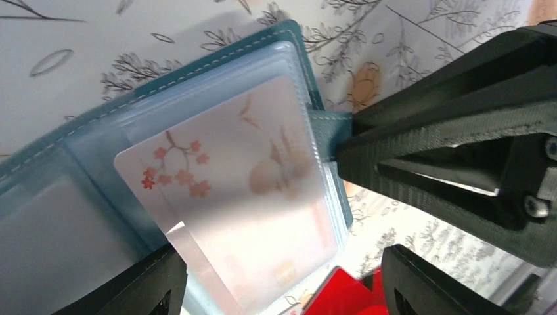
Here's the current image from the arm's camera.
**Question:** If the card holder located at column 68, row 200 were pushed sideways toward the image's nearest edge, would it go left or right?
**Answer:** left

**Question:** To hold on to the part of the card holder located at column 68, row 200 with a single half-width crop, which side should I cut away, right or left?
**Answer:** right

